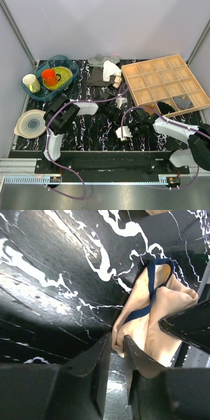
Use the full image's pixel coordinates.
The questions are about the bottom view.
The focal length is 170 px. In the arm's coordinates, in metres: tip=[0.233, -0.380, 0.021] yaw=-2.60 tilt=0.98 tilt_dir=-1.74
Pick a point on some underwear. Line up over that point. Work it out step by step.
Underwear: at (152, 319)
Spot straight below the gripper: (111, 337)
Gap right in the image ≈ 0.050 m
Gap up in the image ≈ 0.011 m
Image right, in the arm's axes = (cos(yaw), sin(yaw)) = (cos(-2.60), sin(-2.60)) = (-0.857, -0.516)
Image up, in the arm's axes = (-sin(yaw), cos(yaw)) = (0.516, -0.857)
Move = gap right × image right + gap up × image up = 0.050 × (-0.857, -0.516) + 0.011 × (0.516, -0.857) = (-0.037, -0.035) m
New position = tip + move = (0.233, -0.380) + (-0.037, -0.035) = (0.196, -0.415) m
Length of the move = √((-0.037)² + (-0.035)²) = 0.051 m
Lined up before moving (within 0.02 m)? 0.051 ≥ 0.02, so no
